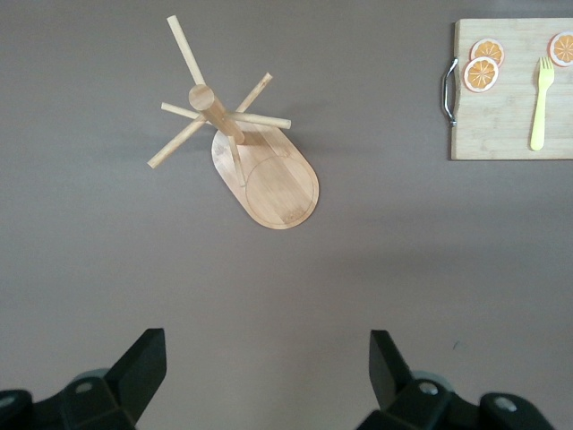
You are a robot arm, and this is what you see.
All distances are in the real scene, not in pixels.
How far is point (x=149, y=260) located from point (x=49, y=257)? 0.179 m
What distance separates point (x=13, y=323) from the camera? 0.632 m
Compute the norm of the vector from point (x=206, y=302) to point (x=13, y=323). 0.355 m
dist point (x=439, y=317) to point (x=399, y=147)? 0.328 m
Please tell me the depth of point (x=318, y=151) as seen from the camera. 0.619 m
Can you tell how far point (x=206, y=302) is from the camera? 0.639 m
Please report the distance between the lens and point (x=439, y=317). 0.655 m
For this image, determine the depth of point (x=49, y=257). 0.622 m
